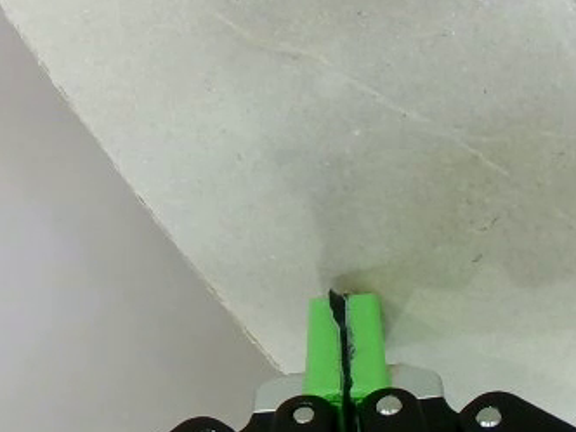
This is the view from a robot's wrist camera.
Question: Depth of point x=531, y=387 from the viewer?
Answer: Approximately 14.4 cm

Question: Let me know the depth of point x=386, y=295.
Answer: Approximately 14.4 cm

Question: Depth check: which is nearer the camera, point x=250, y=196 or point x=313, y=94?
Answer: Point x=313, y=94

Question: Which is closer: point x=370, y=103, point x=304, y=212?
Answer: Point x=370, y=103

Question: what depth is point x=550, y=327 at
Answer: Approximately 13.2 cm

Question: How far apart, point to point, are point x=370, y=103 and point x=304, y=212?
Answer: Approximately 3.1 cm

